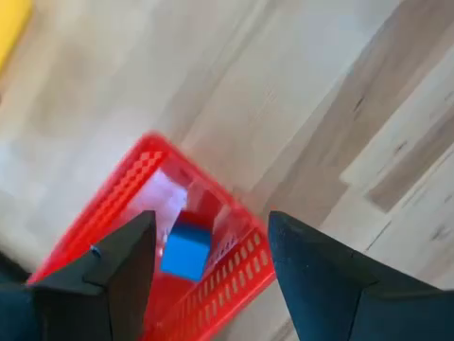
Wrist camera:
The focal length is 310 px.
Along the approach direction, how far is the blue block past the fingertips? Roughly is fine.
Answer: About 9 cm.
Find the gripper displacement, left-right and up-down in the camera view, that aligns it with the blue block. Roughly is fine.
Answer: 1 cm to the left / 7 cm down.
